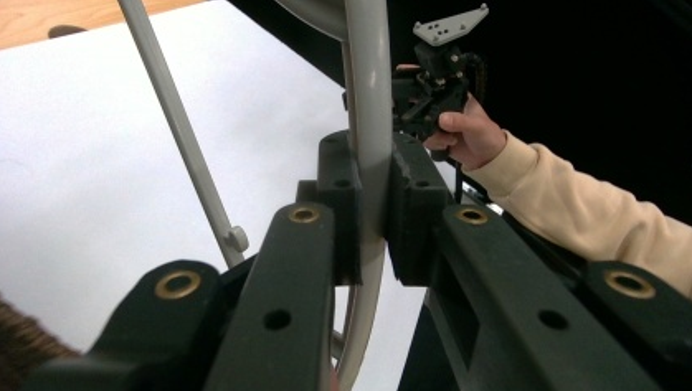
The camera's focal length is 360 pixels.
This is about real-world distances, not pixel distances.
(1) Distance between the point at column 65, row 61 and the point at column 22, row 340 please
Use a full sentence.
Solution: The point at column 22, row 340 lies at a distance from the point at column 65, row 61 of about 35.1 centimetres.
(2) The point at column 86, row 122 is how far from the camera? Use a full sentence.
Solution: The camera is separated from the point at column 86, row 122 by 34.7 centimetres.
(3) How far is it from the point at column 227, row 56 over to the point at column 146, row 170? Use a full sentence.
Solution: The point at column 227, row 56 and the point at column 146, row 170 sit about 24.9 centimetres from each other.
